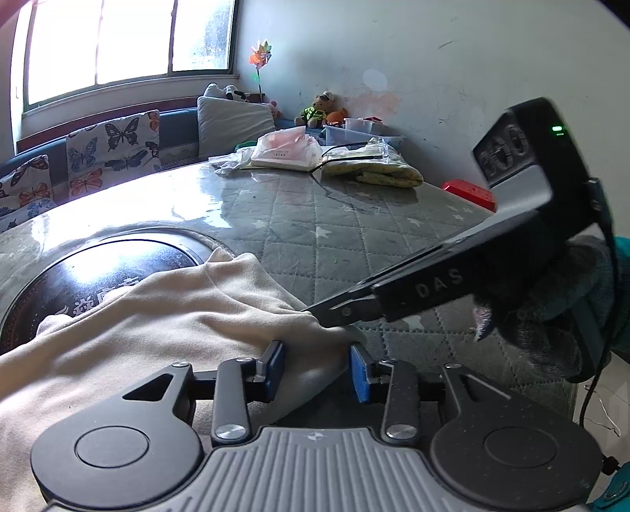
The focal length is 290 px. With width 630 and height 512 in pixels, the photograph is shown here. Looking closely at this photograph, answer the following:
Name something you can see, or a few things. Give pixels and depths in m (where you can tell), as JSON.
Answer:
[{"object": "table", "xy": [354, 236], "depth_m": 0.330}, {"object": "pink-white bag", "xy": [288, 150], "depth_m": 0.508}, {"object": "red box", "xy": [469, 193]}, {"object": "black round hob", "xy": [91, 276], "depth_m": 0.229}, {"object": "cream garment", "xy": [158, 327], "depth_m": 0.171}, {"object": "yellow folded cloth", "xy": [374, 166], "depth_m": 0.487}]

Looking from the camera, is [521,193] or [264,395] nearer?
[264,395]

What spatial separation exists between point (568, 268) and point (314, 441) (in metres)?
0.15

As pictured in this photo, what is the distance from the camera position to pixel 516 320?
135 millimetres

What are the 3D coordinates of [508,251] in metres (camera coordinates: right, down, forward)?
(0.081, -0.011, 0.105)

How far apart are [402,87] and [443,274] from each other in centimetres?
177.1

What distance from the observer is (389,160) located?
500 mm

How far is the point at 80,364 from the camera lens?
133mm

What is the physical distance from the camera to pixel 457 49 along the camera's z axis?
1094 mm

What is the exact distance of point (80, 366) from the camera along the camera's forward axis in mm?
132

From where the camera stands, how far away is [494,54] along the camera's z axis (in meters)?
0.97

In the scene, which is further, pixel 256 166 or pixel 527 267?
pixel 256 166

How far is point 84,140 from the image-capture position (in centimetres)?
110.6

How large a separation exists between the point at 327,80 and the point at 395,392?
215.3cm

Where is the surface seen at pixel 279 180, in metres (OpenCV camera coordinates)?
(-0.063, -0.163, 0.477)

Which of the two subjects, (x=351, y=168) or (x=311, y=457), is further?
(x=351, y=168)

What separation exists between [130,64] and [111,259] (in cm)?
263.9

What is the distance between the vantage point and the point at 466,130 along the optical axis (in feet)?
4.24
